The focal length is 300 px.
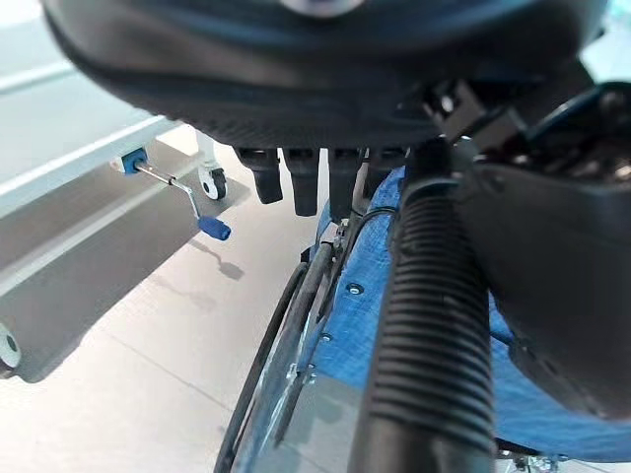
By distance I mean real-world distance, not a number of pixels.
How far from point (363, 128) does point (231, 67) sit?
0.030 meters

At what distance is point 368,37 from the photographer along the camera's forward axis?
4.7 centimetres

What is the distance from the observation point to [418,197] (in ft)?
0.243

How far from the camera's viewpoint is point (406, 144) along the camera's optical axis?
0.077 m

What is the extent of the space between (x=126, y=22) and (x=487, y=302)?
82 millimetres

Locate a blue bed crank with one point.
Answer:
(212, 228)

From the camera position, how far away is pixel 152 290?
0.706 m

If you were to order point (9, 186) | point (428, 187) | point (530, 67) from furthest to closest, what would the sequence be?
1. point (9, 186)
2. point (428, 187)
3. point (530, 67)

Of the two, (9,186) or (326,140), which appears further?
(9,186)

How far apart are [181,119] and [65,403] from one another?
0.718m

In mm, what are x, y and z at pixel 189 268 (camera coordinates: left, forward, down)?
(362, 769, 54)

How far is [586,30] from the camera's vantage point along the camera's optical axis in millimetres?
46

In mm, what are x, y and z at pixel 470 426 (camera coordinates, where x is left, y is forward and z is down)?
(-20, 43, 26)

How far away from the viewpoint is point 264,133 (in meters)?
0.074

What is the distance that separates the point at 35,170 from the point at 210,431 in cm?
50.2

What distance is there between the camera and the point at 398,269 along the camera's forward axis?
6.3 centimetres

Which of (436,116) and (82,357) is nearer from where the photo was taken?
(436,116)

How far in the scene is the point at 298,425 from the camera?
60.1 cm
